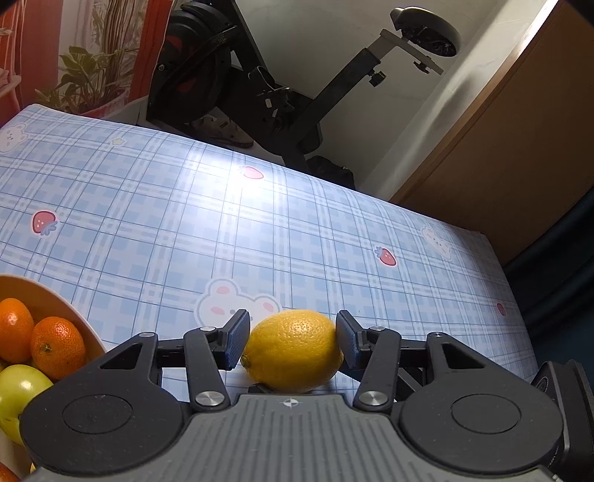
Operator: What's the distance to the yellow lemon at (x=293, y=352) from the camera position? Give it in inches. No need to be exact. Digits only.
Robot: 5
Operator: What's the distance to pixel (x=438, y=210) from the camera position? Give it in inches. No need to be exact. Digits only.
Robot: 18
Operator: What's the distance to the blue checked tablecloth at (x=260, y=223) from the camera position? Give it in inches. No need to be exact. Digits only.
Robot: 9
